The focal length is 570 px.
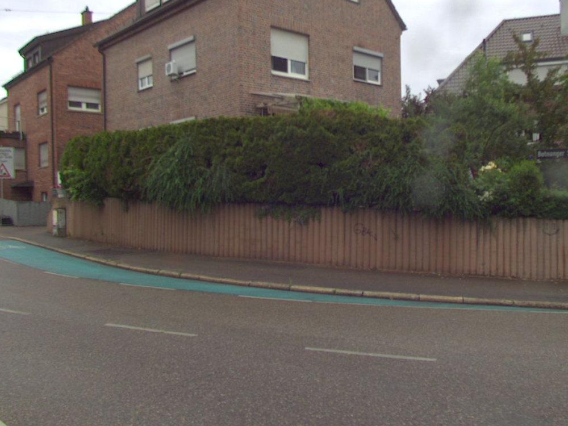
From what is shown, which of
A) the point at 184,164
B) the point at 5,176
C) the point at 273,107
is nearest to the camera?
the point at 184,164

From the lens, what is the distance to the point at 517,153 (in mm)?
22537

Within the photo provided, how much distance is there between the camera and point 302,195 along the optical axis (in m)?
15.3

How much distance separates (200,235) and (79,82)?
1860 centimetres

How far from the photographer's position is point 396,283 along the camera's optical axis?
1269cm

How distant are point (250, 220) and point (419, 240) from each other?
484cm

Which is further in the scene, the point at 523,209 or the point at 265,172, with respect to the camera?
the point at 265,172

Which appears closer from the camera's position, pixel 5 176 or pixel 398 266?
pixel 398 266

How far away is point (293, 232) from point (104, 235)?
8211 millimetres

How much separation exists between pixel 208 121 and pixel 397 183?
18.8 feet

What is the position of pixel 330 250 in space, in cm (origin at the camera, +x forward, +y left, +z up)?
(1539, -127, -99)

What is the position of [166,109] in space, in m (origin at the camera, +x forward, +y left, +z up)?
(22.45, 4.57, 3.93)

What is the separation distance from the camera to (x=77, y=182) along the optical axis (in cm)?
2053

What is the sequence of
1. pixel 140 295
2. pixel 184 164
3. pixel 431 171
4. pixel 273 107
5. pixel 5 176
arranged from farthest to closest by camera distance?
1. pixel 5 176
2. pixel 273 107
3. pixel 184 164
4. pixel 431 171
5. pixel 140 295

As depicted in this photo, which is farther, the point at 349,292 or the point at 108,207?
the point at 108,207

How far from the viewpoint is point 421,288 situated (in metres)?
11.9

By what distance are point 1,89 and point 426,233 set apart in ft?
112

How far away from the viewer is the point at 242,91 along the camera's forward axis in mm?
18796

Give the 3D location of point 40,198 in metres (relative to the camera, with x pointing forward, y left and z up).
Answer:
(33.45, 13.88, 0.83)

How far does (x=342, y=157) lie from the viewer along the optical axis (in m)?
14.8

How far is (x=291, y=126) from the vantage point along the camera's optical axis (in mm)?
15160

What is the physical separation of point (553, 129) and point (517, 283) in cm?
1219

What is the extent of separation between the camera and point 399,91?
955 inches
